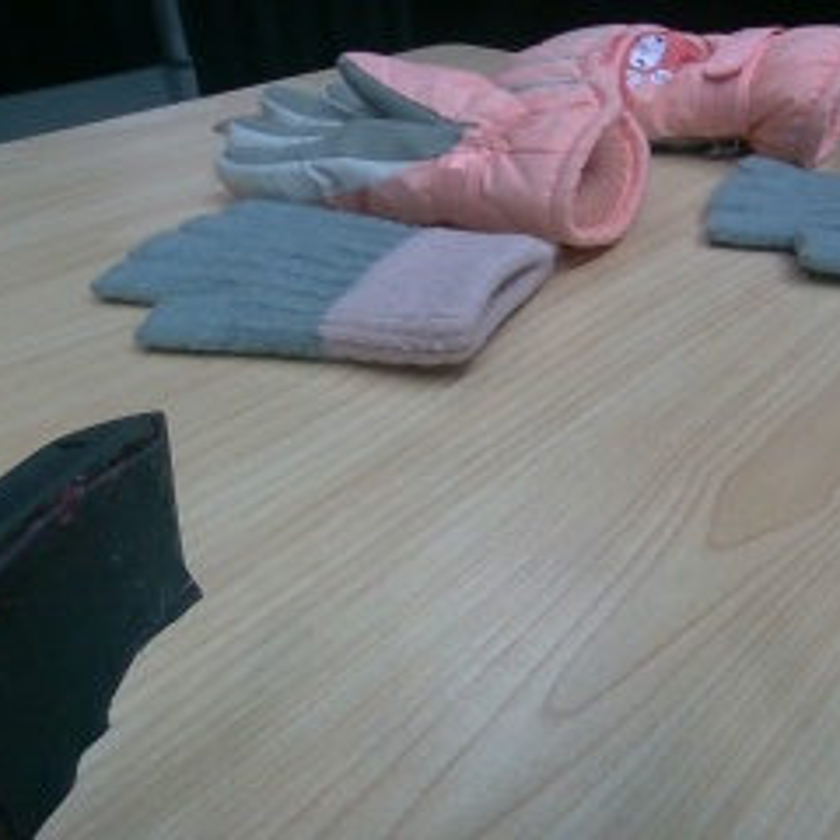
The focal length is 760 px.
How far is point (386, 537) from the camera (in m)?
0.18
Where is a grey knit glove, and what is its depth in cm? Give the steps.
Position in the image: (327, 278)
Edge pixels: (114, 268), (530, 296)
Apparent size = √((530 − 114)² + (296 − 268)²) = 417 px
Actual size ≈ 15.6 cm
Distance from the camera = focal length × actual size ÷ apparent size = 760 × 15.6 ÷ 417 = 28.4 cm
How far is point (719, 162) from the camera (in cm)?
38.7
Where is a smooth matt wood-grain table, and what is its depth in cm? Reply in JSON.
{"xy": [607, 526], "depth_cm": 18.0}
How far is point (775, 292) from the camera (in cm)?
27.4
